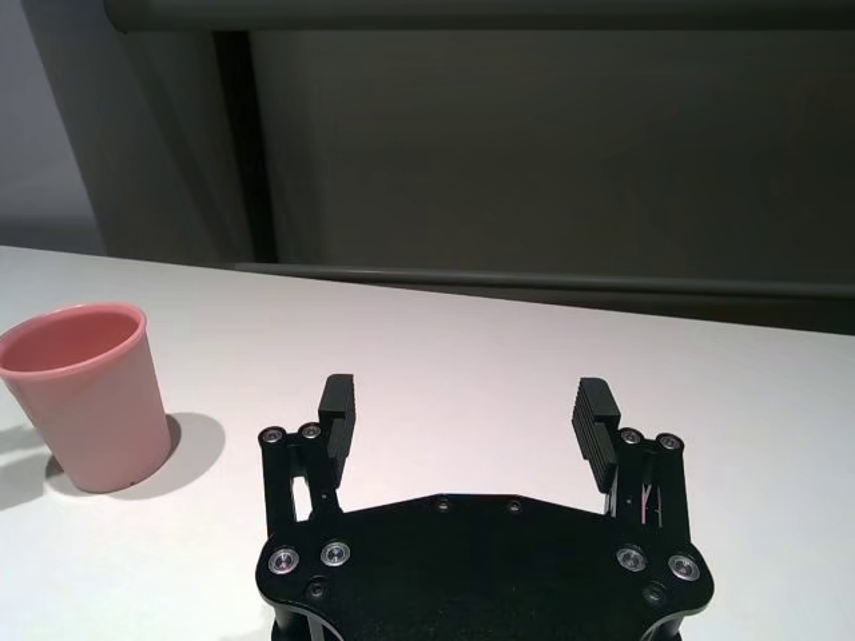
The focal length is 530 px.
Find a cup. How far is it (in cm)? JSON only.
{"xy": [88, 391], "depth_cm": 24.3}
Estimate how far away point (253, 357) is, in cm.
38.9
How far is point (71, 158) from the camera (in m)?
0.569
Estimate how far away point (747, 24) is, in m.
0.574
